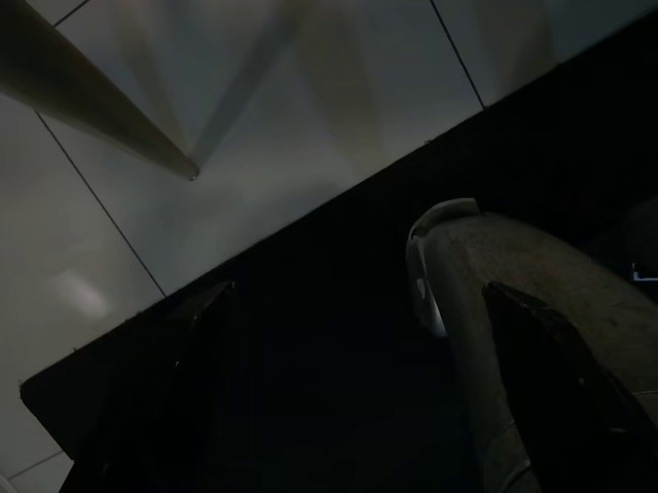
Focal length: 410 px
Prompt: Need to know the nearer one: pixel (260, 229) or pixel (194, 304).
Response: pixel (194, 304)

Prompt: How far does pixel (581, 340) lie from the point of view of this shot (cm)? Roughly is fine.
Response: 8 cm

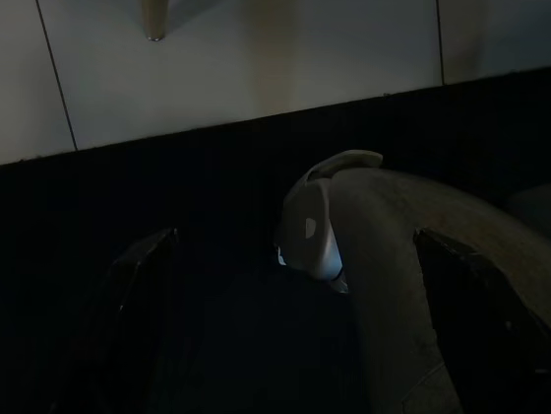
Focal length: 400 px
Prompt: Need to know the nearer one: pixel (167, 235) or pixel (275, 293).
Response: pixel (167, 235)

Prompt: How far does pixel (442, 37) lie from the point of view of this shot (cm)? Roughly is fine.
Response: 51 cm

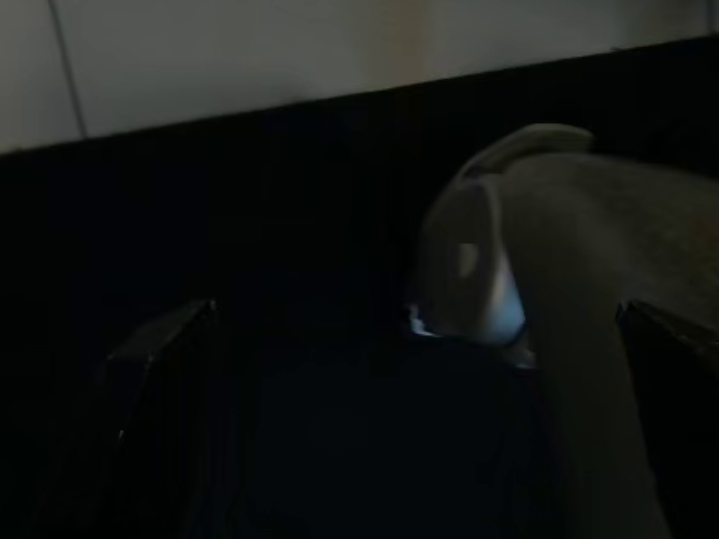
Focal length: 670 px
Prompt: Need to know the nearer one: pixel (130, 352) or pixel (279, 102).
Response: pixel (130, 352)

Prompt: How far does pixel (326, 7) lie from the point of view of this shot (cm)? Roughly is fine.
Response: 46 cm

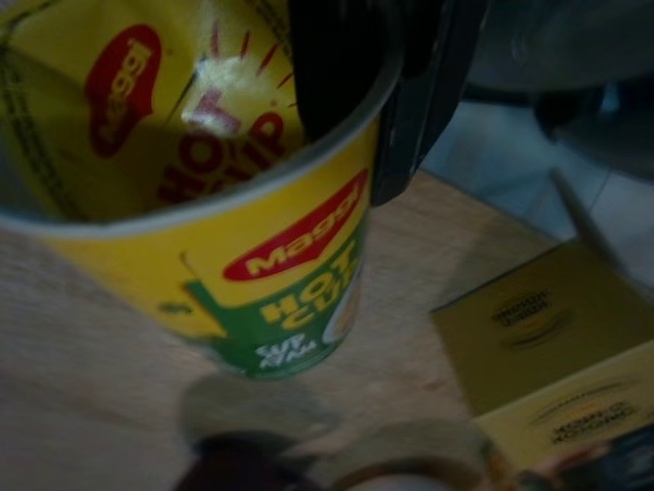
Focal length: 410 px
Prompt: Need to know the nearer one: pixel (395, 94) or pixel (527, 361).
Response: pixel (395, 94)

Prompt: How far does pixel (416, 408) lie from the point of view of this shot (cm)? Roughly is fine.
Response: 32 cm

